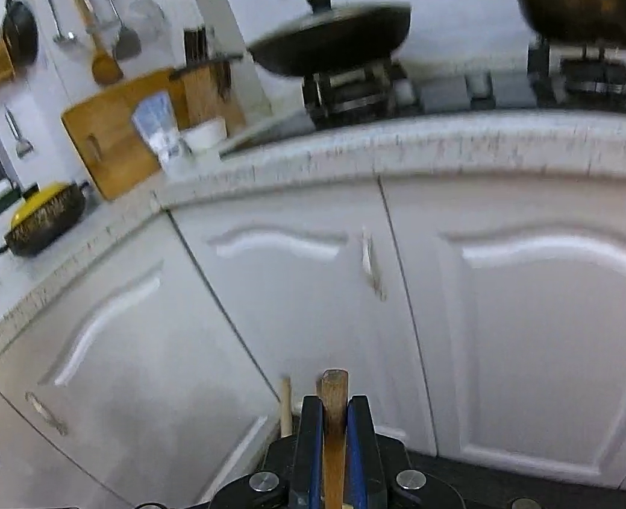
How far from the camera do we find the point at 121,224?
23.26 inches

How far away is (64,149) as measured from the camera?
0.93m

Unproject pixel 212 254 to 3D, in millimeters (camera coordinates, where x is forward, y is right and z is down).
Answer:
(697, -191, -4)

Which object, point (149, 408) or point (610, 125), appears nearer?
point (610, 125)

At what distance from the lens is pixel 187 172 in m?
0.64

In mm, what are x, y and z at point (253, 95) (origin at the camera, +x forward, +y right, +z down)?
(1027, -175, -477)

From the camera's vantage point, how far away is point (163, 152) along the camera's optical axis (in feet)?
2.87

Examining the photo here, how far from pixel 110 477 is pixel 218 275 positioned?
469 mm

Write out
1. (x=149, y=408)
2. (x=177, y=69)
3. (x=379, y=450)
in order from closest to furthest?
(x=379, y=450), (x=149, y=408), (x=177, y=69)

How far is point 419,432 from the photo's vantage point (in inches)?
27.80

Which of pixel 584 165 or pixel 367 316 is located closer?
pixel 584 165

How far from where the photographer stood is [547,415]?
1.577 ft

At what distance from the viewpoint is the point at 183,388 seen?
0.72 meters

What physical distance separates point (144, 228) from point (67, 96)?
49.1cm

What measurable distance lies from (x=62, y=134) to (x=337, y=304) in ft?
3.23

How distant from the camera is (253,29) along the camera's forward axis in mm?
958

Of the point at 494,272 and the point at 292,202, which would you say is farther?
the point at 292,202

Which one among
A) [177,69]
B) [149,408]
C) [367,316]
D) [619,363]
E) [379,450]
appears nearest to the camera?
[379,450]

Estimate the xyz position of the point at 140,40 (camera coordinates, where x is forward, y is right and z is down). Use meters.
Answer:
(0.861, -0.493, -0.639)

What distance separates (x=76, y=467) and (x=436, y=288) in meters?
0.69

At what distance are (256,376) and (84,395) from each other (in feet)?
1.49

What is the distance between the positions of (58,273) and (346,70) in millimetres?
589

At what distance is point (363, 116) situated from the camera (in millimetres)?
494
